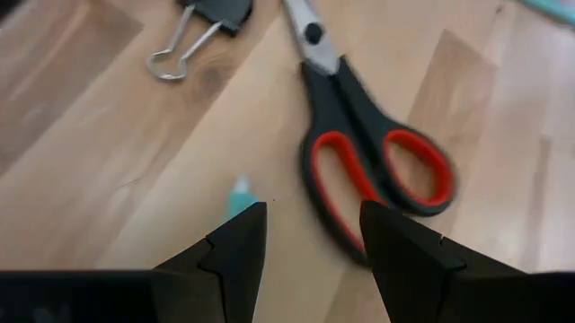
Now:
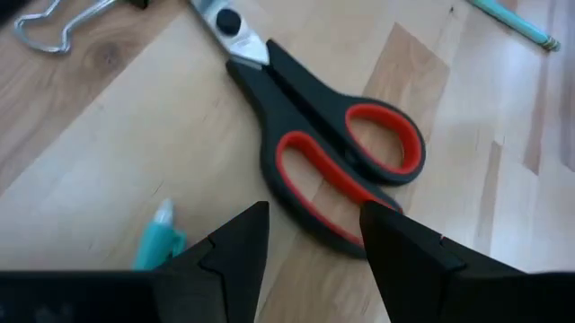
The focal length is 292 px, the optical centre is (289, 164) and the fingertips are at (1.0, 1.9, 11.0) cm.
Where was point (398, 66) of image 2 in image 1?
[448, 71]
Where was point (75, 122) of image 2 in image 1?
[192, 135]
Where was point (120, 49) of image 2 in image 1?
[219, 73]
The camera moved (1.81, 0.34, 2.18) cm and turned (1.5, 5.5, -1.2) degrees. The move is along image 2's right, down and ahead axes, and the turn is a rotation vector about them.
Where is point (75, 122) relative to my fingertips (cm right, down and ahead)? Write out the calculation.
Match in image 1: (192, 135)
Lens distortion: small
With the camera's turn undone = (192, 135) rotated by (-1.5, -5.5, 1.2) degrees = (161, 139)
Disparity in x = 161 - 75 = 86 px
Pixels from centre = 161 - 289 = -128 px
Depth = (focal length * move right - pixels from centre * move ahead) / disparity = (292 * 1.81 - (-128) * 2.18) / 86 = (528.52 - (-279.04)) / 86 = 807.56 / 86 = 9.4 cm
Right of the camera = (x - centre x) * depth / focal length = (75 - 289) * 9.4 / 292 = -6.9 cm
Down from the camera = (y - centre y) * depth / focal length = (122 - 164) * 9.4 / 292 = -1.4 cm
From the fingertips = (right, down, depth) - fingertips = (-6.9, -1.4, 9.4) - (1.0, 1.9, 11.0) = (-7.9, -3.3, -1.6) cm
Would closing now pinch that exact spot? no
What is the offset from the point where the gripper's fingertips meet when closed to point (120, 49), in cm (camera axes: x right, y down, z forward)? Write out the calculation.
Match in image 1: (219, 73)
Lens distortion: small
With the camera's turn undone = (219, 73) rotated by (-1.5, -5.5, 1.2) degrees = (191, 77)
Disparity in x = 191 - 120 = 71 px
Pixels from centre = 191 - 289 = -98 px
Depth = (focal length * move right - pixels from centre * move ahead) / disparity = (292 * 1.81 - (-98) * 2.18) / 71 = (528.52 - (-213.64)) / 71 = 742.16 / 71 = 10.5 cm
Right of the camera = (x - centre x) * depth / focal length = (120 - 289) * 10.5 / 292 = -6.1 cm
Down from the camera = (y - centre y) * depth / focal length = (49 - 164) * 10.5 / 292 = -4.1 cm
From the fingertips = (right, down, depth) - fingertips = (-6.1, -4.1, 10.5) - (1.0, 1.9, 11.0) = (-7.1, -6.0, -0.5) cm
Would closing now pinch that exact spot? no
